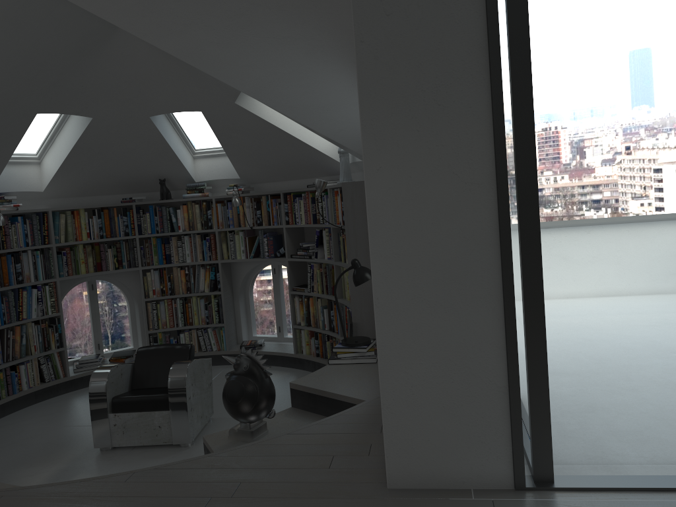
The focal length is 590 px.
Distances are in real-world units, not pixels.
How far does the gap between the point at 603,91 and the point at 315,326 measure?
45.7 feet

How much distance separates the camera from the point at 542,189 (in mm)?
17983

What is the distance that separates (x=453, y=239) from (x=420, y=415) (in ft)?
2.46

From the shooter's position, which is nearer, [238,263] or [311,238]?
[311,238]

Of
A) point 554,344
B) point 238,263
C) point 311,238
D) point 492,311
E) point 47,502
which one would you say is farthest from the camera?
point 238,263

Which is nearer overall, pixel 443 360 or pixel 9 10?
pixel 443 360

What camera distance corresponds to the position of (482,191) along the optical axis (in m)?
2.32

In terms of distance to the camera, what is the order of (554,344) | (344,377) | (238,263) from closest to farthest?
(344,377) < (554,344) < (238,263)

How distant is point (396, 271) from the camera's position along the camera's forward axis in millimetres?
2404

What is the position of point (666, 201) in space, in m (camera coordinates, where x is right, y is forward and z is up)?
(9.07, 16.16, 0.96)

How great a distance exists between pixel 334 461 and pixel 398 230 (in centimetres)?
119

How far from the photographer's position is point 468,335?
2.38 meters

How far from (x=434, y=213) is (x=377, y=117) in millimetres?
454

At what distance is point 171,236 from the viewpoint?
7.14 metres

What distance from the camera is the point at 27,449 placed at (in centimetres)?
500

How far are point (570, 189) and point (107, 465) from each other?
16.0 meters

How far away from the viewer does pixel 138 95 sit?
229 inches

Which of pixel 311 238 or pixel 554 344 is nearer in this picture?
pixel 554 344

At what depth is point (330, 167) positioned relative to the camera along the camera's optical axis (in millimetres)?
6250

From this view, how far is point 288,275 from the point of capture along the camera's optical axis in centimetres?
666

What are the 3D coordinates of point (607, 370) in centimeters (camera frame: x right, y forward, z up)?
(173, 376, -87)

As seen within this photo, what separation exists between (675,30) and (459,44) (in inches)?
651

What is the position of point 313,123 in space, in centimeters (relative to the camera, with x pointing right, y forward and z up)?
(-17, 402, 77)
